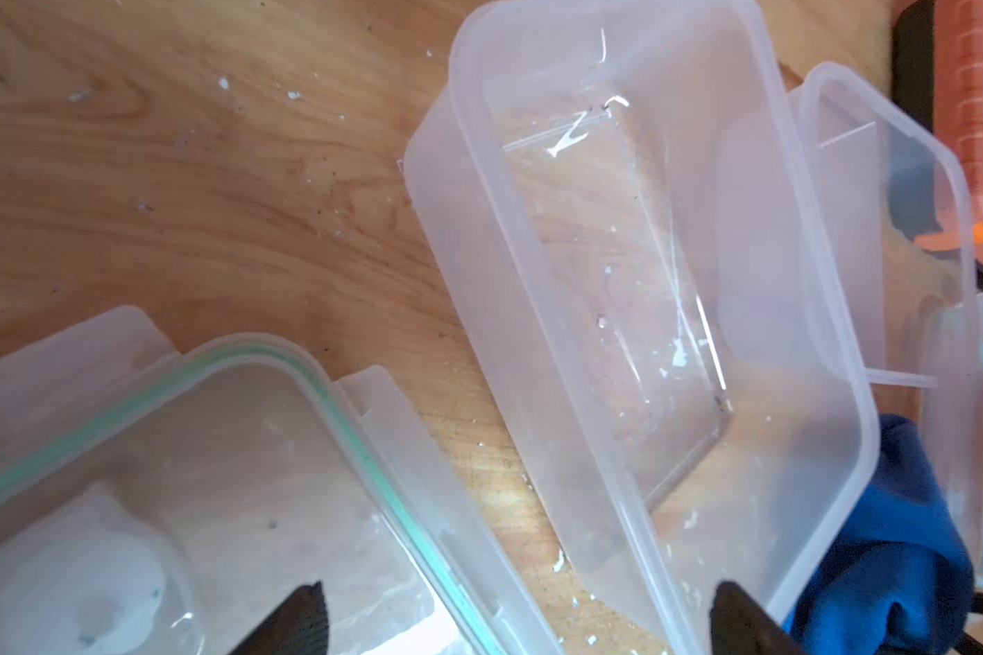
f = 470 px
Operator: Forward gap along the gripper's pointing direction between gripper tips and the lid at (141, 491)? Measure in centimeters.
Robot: Approx. 2.8 centimeters
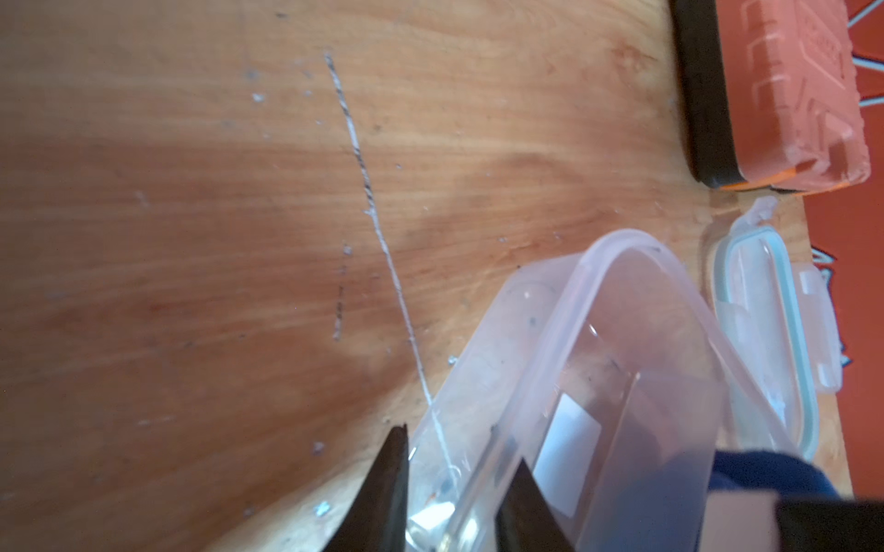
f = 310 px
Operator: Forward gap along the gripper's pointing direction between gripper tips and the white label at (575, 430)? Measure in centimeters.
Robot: Approx. 4.4 centimeters
